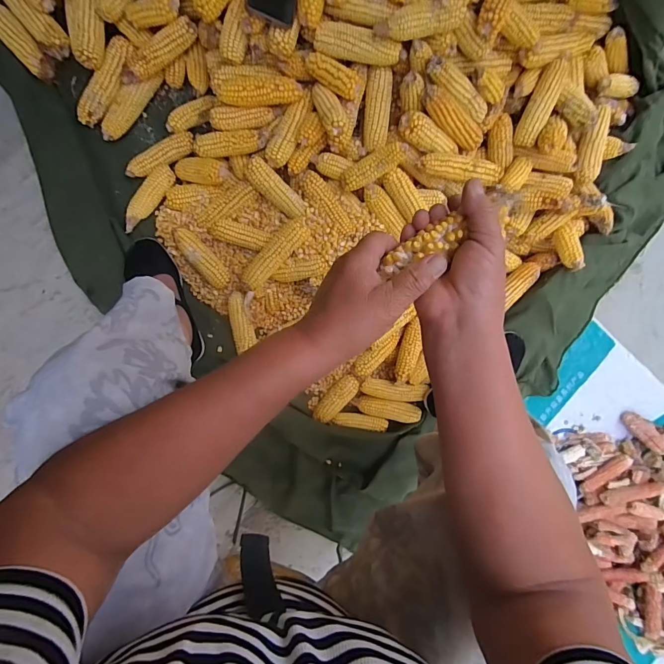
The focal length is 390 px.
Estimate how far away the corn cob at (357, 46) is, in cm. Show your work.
Edge pixels: (314, 35), (400, 54)
Real size ≈ 14.2 cm
Size in the image = √((400 − 314)² + (54 − 35)²) = 88 px
Depth = focal length × real size / size in the image = 390 × 14.2 / 88 = 62.9 cm
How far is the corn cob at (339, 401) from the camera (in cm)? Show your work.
Edge pixels: (356, 377), (316, 419)
Real size ≈ 12.1 cm
Size in the image = √((356 − 316)² + (419 − 377)²) = 58 px
Depth = focal length × real size / size in the image = 390 × 12.1 / 58 = 81.4 cm
